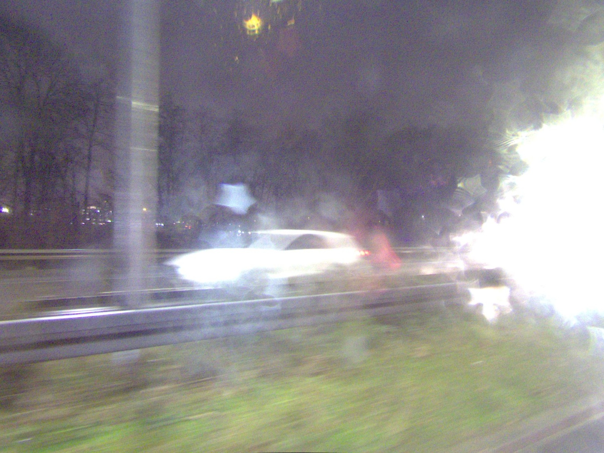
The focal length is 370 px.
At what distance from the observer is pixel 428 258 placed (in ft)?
68.3

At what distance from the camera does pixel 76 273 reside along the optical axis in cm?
1138

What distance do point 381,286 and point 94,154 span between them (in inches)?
1449

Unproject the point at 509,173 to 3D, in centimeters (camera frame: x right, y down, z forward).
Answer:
(1817, -445, 3265)

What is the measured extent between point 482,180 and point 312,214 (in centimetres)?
1771

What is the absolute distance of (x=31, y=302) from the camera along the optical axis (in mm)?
11059

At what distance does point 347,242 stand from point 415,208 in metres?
31.0

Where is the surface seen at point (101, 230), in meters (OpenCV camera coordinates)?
(-10.17, 0.21, 18.84)

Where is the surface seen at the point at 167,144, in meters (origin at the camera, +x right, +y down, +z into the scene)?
(-13.61, -8.02, 37.68)

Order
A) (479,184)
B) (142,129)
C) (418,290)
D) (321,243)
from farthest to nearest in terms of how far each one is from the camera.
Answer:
(479,184)
(321,243)
(418,290)
(142,129)

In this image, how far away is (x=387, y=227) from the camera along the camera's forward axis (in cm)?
4038

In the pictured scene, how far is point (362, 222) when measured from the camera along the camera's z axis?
22484 millimetres

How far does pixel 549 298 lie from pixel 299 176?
17.3m

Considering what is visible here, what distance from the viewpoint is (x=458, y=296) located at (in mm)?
5079

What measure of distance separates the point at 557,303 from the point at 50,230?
1600 centimetres

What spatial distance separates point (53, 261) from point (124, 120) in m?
14.0

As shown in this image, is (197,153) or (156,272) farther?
(197,153)

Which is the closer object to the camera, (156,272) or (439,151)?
(156,272)

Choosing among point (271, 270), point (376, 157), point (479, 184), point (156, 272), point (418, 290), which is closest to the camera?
point (418, 290)

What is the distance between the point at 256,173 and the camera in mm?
39848

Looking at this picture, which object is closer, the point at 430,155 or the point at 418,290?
the point at 418,290

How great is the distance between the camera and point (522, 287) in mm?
5993

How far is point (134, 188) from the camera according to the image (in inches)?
118
